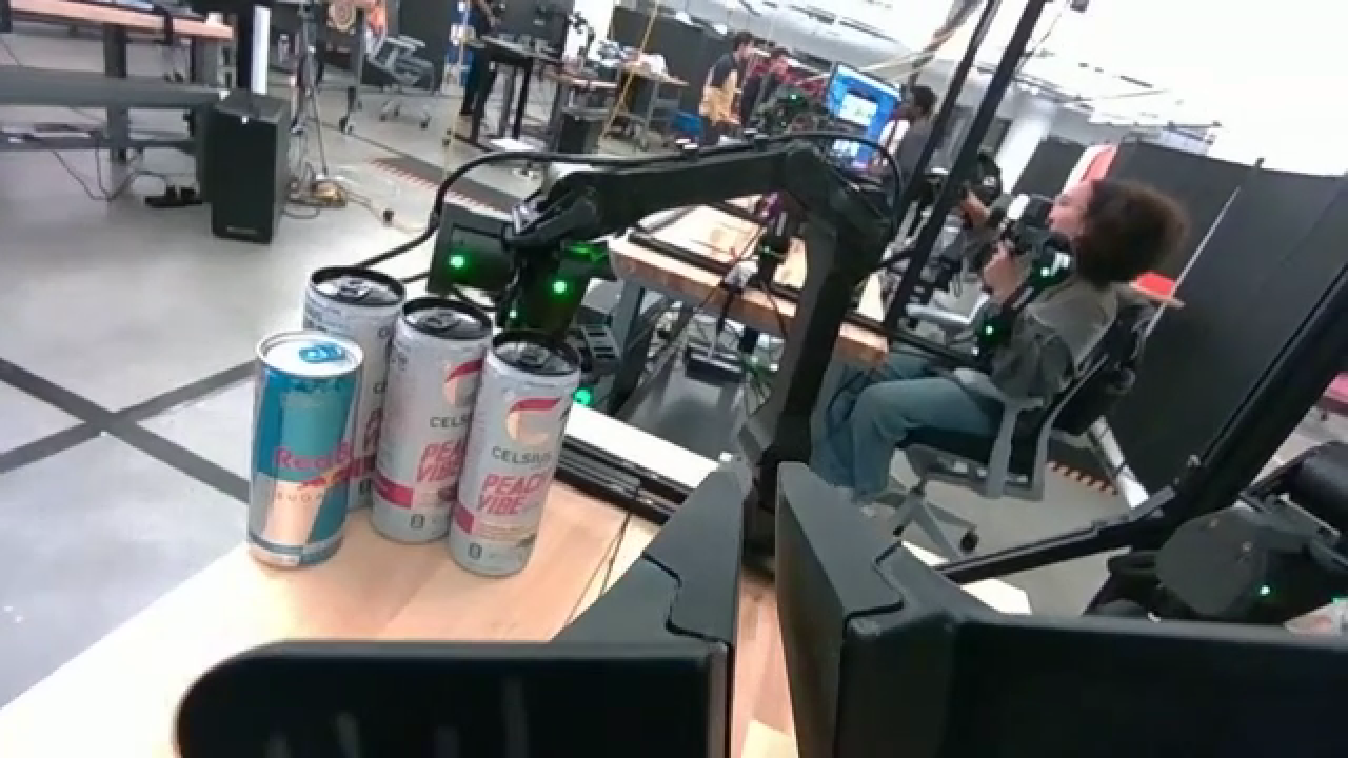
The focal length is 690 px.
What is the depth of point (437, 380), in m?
0.395
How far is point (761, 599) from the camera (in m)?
0.096
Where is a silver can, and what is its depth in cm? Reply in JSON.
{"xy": [531, 367], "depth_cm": 39.0}
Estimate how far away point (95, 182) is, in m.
3.114
